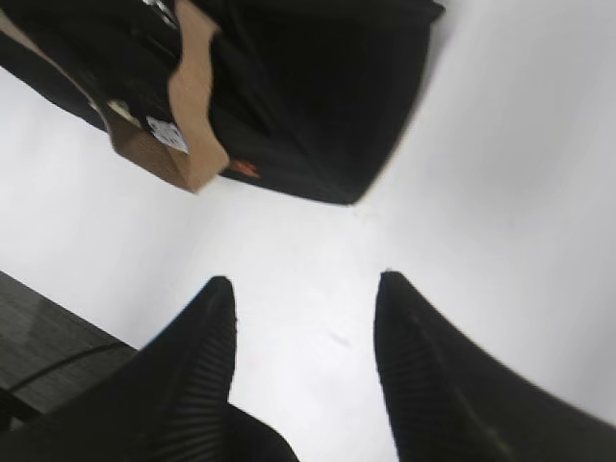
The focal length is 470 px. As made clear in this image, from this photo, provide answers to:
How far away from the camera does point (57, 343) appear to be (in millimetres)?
1393

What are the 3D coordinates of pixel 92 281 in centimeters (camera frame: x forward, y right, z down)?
(42.4, -19.4, 6.1)

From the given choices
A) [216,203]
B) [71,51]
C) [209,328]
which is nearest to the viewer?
[209,328]

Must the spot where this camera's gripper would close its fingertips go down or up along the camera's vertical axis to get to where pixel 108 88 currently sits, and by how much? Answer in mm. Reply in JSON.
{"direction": "up", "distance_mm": 102}

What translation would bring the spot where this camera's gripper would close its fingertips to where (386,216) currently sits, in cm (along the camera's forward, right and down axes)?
(21.9, 5.6, -2.4)

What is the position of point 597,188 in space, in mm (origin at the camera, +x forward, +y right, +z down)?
(298, 180, -16)

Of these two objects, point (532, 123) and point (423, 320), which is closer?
point (423, 320)

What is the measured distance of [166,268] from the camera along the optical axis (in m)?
0.400

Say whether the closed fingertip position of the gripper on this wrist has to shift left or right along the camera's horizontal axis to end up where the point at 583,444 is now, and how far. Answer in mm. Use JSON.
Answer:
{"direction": "right", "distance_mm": 33}

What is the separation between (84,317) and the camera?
42.9 centimetres

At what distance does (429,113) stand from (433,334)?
0.856 feet

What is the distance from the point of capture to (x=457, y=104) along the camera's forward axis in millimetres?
319

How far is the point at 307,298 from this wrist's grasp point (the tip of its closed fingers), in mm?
245

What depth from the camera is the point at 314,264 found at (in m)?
0.359

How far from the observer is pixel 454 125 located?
0.321 m

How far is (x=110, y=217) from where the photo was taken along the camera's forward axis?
16.32 inches

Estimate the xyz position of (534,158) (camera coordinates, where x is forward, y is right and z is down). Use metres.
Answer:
(0.308, 0.145, -0.036)

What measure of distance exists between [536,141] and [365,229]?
0.127 meters

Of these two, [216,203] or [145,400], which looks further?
[216,203]

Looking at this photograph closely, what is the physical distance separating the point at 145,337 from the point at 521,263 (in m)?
0.306

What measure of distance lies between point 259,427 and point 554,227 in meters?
0.267

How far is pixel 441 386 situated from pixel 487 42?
0.291m

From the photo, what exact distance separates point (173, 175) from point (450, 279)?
209mm

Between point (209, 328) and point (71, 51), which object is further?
point (71, 51)

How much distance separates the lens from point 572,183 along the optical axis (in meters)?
0.302

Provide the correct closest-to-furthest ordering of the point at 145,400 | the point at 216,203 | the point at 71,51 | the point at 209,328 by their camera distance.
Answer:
the point at 145,400, the point at 209,328, the point at 71,51, the point at 216,203

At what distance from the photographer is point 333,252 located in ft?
1.161
